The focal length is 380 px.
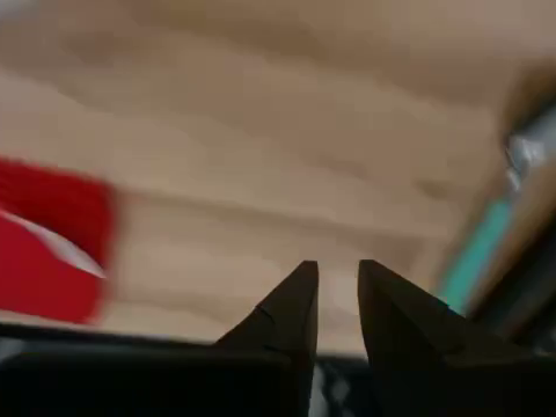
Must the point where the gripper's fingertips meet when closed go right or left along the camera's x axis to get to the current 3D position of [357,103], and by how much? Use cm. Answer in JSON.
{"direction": "right", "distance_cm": 2.4}

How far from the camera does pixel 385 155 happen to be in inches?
8.29

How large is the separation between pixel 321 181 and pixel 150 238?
0.11m

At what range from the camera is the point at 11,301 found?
10.00 inches

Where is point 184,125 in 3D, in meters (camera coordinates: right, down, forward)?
(-0.047, -0.042, 0.195)

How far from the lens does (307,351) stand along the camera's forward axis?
2.54 inches

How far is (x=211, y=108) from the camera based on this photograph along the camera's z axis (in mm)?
190

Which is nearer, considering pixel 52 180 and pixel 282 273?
pixel 52 180

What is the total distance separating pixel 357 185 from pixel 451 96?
70 millimetres

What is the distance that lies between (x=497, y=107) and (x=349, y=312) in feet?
0.60

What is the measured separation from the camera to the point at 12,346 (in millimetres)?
292

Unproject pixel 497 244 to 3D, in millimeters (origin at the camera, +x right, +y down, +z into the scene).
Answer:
(159, 26, 258)

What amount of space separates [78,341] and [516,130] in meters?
0.34

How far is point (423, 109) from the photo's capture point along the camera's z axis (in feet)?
0.64

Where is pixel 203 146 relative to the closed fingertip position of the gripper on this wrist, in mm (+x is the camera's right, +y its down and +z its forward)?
(-57, -52, 94)

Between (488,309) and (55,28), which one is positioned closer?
(55,28)

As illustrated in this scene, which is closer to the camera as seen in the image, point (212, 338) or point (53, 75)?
point (53, 75)

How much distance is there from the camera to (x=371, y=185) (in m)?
0.22

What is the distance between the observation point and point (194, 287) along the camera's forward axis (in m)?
0.27

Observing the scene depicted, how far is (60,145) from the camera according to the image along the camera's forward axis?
19.9cm

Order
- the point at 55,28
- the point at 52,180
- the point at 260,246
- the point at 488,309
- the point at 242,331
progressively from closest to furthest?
the point at 242,331, the point at 55,28, the point at 52,180, the point at 260,246, the point at 488,309

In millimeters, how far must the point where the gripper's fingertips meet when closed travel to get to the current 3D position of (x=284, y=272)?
160

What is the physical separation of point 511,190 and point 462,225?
37 millimetres

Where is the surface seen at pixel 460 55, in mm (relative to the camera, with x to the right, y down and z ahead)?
(90, -75, 178)

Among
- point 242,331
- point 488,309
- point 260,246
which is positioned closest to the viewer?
point 242,331

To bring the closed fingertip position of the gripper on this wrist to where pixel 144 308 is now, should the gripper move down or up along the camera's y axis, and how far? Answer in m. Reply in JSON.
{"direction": "down", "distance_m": 0.055}

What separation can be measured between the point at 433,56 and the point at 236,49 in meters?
0.10
